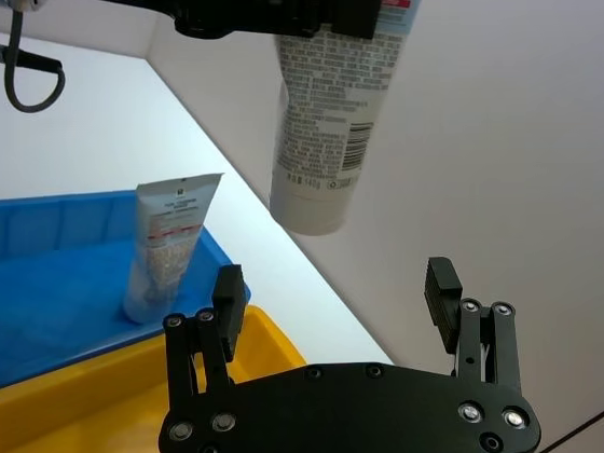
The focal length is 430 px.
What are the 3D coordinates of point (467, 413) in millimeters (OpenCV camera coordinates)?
(43, 48, 106)

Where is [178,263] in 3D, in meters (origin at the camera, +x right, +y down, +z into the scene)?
(-0.106, 0.032, 0.369)

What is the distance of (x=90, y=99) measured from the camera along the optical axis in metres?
0.689

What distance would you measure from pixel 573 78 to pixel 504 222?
0.146 meters

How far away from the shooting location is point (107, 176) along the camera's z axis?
583 mm

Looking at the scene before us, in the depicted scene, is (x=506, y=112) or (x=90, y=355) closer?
(x=90, y=355)

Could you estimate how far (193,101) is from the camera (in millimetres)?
801

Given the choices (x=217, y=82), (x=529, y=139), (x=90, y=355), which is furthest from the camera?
(x=217, y=82)

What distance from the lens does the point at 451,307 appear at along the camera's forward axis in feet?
0.514

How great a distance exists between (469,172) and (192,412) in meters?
0.410

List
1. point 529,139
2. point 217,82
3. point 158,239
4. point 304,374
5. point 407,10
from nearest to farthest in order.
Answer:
1. point 304,374
2. point 407,10
3. point 158,239
4. point 529,139
5. point 217,82

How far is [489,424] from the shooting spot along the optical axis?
0.334ft

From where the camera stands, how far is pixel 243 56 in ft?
2.275

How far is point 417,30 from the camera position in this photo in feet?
1.555

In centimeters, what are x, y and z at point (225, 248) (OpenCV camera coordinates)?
(-10.3, 3.0, 57.9)

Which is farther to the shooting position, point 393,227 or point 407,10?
point 393,227

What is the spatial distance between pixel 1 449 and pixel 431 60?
50.9 centimetres

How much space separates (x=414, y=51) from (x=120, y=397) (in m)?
0.455

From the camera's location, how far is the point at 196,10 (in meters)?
0.138

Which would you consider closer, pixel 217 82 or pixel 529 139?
pixel 529 139

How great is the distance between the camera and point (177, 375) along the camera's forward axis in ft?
0.456

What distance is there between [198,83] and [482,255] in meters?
0.593
